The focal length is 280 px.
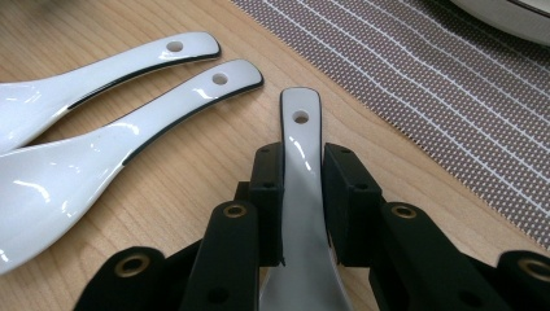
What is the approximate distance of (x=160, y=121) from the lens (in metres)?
0.110

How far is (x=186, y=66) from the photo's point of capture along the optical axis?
13.2cm

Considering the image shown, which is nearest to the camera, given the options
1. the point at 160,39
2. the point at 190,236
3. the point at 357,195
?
the point at 357,195

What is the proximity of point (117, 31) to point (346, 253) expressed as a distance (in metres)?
0.148

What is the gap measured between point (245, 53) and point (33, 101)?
0.092 meters

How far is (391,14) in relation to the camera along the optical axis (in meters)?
0.145

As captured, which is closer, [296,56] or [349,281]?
[349,281]

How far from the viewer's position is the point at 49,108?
11.5cm

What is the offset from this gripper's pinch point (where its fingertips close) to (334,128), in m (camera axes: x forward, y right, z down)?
(0.008, 0.017, -0.018)

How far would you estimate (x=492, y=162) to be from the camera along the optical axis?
0.116 meters

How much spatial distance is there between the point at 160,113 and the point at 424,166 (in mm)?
109

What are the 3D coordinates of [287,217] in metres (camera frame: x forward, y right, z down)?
(0.089, 0.004, 0.020)

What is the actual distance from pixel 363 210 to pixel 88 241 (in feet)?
0.326

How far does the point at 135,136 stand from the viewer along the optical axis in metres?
0.108

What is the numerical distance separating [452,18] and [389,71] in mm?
50

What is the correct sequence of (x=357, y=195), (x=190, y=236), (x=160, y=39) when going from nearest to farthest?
(x=357, y=195) < (x=190, y=236) < (x=160, y=39)

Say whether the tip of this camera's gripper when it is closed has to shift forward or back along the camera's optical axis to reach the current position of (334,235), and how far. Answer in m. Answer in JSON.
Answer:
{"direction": "back", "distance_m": 0.028}

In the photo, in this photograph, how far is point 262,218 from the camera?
0.076 m

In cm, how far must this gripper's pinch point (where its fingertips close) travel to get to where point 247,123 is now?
3.0

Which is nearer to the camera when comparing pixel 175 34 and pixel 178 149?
pixel 178 149

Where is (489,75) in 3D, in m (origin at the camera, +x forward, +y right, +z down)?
(0.131, 0.101, -0.037)

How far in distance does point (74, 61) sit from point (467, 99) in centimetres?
18.4

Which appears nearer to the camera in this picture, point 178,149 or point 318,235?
point 318,235

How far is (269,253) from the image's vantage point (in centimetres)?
7.9

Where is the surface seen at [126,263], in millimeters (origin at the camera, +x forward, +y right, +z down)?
(58, -31, 23)

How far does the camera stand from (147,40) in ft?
0.456

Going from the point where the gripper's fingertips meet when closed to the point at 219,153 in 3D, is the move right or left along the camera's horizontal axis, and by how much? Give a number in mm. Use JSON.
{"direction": "left", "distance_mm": 31}
